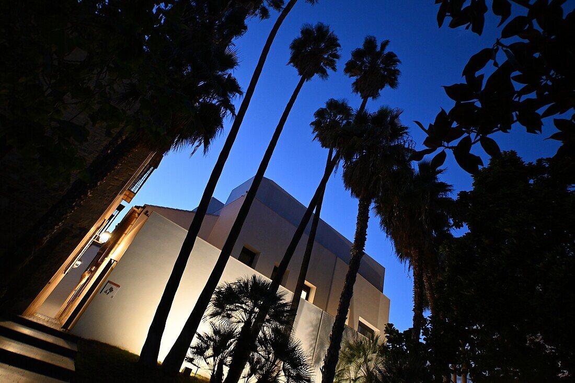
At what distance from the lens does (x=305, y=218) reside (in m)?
12.0

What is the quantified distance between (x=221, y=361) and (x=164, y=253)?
5128 millimetres

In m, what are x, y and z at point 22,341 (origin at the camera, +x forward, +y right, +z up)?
(5.66, -5.41, -3.08)

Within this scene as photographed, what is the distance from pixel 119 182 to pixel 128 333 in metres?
5.06

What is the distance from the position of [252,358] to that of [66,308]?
1027 cm

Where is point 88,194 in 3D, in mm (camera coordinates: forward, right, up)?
(7023, -5050, -66)

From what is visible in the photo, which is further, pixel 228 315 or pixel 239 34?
pixel 239 34

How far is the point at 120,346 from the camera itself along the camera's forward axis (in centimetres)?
879

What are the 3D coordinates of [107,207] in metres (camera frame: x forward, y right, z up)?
(9.16, -5.96, -0.54)

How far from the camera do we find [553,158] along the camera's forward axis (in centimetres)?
144

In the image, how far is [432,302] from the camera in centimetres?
788

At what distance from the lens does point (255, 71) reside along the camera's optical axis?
12.1 m

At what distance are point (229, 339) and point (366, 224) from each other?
6455mm

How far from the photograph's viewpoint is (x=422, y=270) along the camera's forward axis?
12.6m

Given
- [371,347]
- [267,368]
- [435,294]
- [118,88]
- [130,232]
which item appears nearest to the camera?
[267,368]

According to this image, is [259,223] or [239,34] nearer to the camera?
[239,34]

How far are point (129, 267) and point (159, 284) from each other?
4.01 ft

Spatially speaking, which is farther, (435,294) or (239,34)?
(239,34)

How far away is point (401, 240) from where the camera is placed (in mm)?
12898

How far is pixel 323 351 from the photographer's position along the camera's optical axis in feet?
47.3

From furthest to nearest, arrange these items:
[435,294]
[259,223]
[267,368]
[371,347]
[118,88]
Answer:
[259,223], [371,347], [118,88], [435,294], [267,368]

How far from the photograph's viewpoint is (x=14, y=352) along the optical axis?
4.54 m

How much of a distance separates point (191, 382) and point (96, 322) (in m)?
3.63
